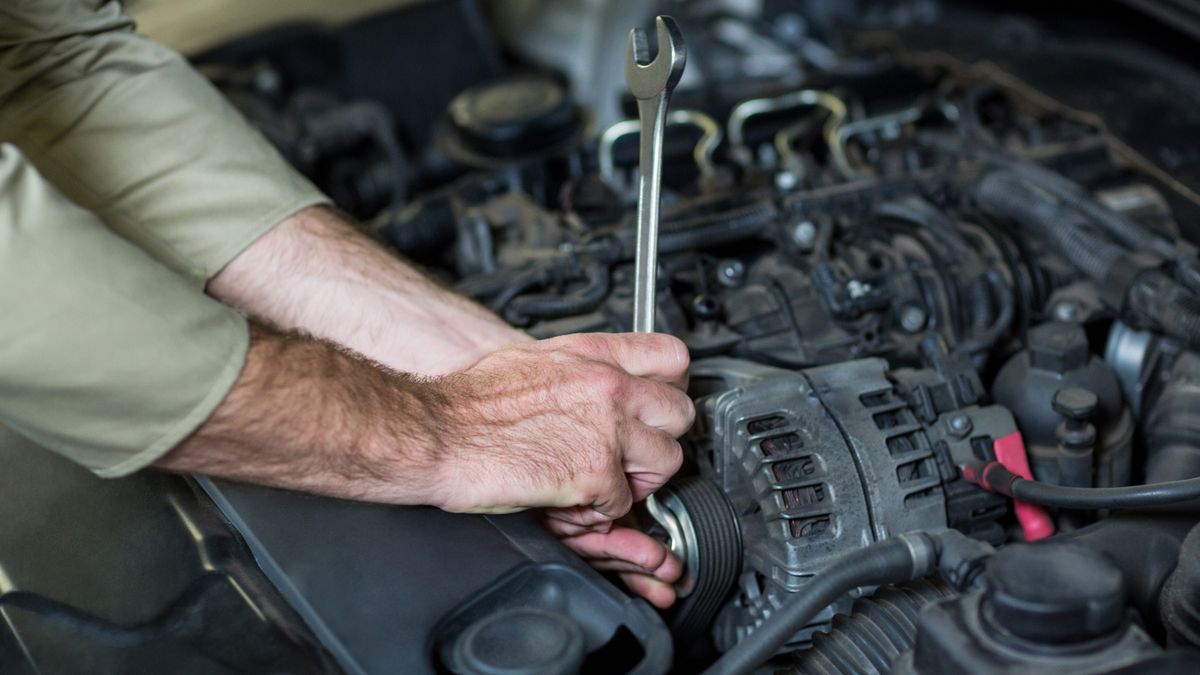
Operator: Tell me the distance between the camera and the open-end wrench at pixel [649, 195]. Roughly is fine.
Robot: 771 millimetres
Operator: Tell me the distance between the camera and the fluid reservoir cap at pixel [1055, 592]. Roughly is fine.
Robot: 614 millimetres
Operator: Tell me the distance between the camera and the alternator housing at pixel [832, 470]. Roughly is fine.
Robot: 752 millimetres
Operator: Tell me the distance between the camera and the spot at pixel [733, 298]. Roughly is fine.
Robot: 872 millimetres
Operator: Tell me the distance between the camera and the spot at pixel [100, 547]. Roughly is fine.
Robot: 726 millimetres
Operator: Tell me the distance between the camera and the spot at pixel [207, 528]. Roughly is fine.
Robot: 739 millimetres
